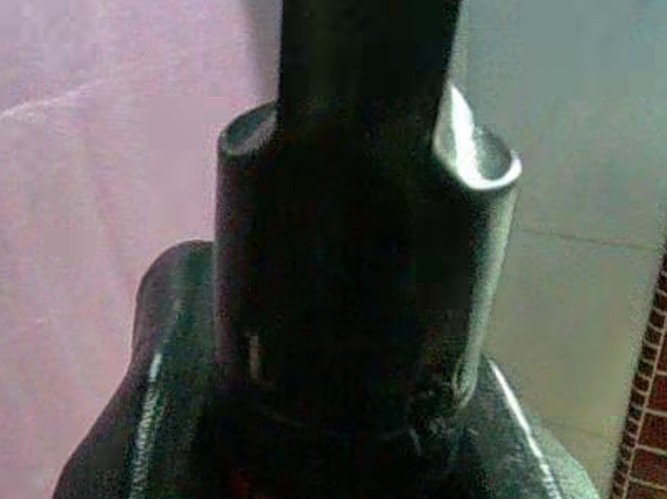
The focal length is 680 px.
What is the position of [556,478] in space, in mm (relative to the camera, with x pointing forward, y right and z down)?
(63, 20, 21)

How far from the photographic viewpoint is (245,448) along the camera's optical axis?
6.0 cm

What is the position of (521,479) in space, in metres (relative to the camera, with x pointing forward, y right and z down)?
(0.062, 0.017, 0.021)

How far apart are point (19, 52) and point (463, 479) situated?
29.0 centimetres

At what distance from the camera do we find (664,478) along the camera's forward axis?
2.351 feet

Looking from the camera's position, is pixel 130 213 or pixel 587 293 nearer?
pixel 130 213

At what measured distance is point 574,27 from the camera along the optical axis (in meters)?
0.552

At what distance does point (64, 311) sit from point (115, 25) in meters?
0.146

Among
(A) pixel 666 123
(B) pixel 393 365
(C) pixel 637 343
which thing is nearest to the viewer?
(B) pixel 393 365

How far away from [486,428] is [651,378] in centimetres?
67.0

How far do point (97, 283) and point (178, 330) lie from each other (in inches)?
11.36

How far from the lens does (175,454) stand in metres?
0.059

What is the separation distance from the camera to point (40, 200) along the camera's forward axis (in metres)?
0.304

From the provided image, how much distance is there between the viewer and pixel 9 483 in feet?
0.995

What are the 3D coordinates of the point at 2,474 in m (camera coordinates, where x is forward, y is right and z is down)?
(0.299, -0.155, 0.106)

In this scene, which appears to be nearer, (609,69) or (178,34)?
(178,34)

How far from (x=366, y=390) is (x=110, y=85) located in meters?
0.319

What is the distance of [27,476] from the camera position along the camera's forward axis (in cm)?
31.2

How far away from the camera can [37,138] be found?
30.0cm

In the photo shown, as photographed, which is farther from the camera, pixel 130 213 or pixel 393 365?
pixel 130 213

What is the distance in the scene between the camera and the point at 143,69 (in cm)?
35.8

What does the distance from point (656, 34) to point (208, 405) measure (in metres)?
0.548

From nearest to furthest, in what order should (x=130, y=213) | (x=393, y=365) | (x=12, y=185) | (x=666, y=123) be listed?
(x=393, y=365), (x=12, y=185), (x=130, y=213), (x=666, y=123)
